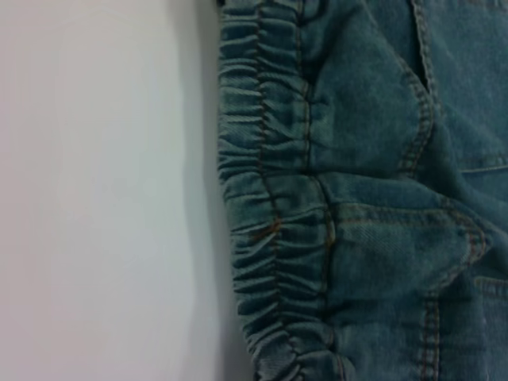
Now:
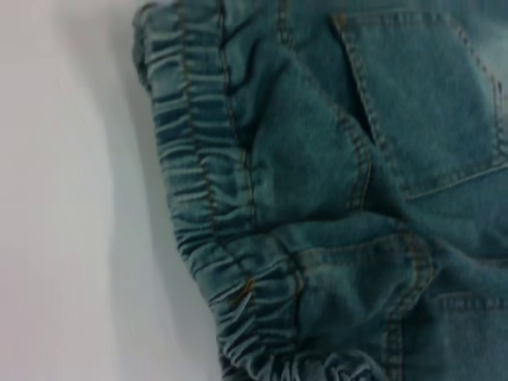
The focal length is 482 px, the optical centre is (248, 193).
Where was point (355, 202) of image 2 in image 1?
[408, 163]
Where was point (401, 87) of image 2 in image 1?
[459, 62]
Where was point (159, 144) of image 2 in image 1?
[221, 58]
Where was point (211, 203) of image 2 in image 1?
[263, 130]
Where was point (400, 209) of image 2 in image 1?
[450, 177]
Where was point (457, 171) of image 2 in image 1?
[503, 156]
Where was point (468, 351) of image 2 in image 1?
[496, 337]
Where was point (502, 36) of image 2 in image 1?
out of view
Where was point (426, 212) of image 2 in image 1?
[472, 188]
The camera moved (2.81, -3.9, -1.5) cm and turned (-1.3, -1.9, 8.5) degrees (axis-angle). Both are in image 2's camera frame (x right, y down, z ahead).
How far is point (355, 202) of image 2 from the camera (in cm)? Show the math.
Match in image 1: (408, 163)
Lens distortion: small
With the camera's turn undone = (408, 163) rotated by (1.3, 1.9, -8.5) degrees = (419, 127)
Disparity in y = 127 - 202 = -75 px
Pixels from centre = 127 - 193 = -66 px
Depth = (focal length * move down - pixels from centre * move ahead) / disparity = (482 * (-3.9) - (-66) * (-1.5)) / (-75) = (-1879.8 - 99) / (-75) = -1978.8 / (-75) = 26.4 cm
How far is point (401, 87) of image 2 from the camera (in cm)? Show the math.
Match in image 1: (459, 62)
Lens distortion: small
With the camera's turn undone = (459, 62) rotated by (1.3, 1.9, -8.5) degrees = (457, 17)
Disparity in y = 17 - 87 = -70 px
Pixels from centre = 17 - 193 = -176 px
Depth = (focal length * move down - pixels from centre * move ahead) / disparity = (482 * (-3.9) - (-176) * (-1.5)) / (-70) = (-1879.8 - 264) / (-70) = -2143.8 / (-70) = 30.6 cm
